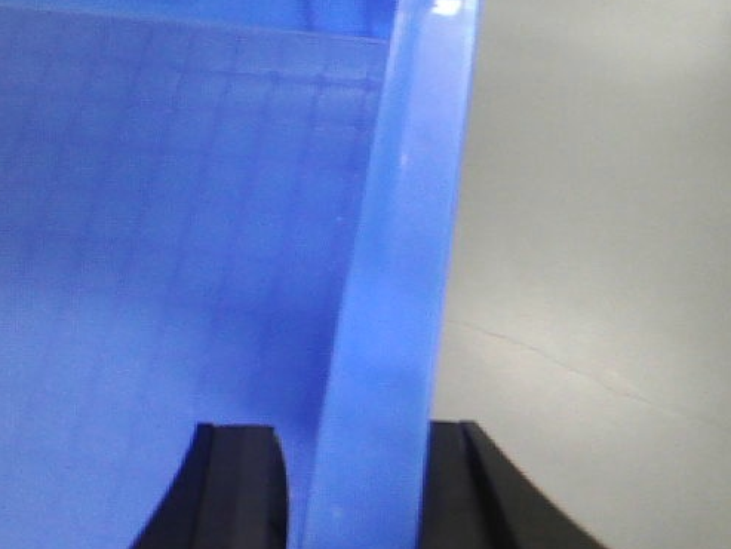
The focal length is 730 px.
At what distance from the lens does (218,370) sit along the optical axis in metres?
0.265

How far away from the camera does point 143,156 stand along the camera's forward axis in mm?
302

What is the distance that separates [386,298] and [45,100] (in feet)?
0.809

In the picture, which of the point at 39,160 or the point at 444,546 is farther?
the point at 39,160

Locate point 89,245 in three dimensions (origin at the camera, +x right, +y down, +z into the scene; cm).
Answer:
(-11.1, -1.2, 28.7)

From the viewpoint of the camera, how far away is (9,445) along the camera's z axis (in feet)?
0.838

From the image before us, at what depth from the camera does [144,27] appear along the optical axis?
323 millimetres

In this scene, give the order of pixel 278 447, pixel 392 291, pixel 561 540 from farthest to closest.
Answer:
pixel 392 291 → pixel 278 447 → pixel 561 540

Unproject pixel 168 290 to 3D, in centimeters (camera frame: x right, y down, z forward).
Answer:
(-7.6, 0.6, 27.8)

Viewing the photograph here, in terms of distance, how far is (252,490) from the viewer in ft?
0.307

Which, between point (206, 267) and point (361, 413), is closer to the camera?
point (361, 413)

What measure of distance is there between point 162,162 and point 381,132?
173 mm

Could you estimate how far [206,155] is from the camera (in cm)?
30.1

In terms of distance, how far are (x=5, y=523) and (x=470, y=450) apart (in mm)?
206

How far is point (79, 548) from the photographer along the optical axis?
240 millimetres

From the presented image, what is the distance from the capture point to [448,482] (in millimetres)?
99

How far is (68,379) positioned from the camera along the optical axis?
10.42 inches

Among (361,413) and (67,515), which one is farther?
(67,515)

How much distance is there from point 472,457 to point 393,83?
0.286 ft

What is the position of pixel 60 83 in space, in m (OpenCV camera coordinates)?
(-0.135, -0.084, 0.316)

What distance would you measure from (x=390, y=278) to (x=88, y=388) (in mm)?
173

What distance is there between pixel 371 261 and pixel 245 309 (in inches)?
5.80

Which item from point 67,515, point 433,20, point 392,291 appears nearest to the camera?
point 392,291
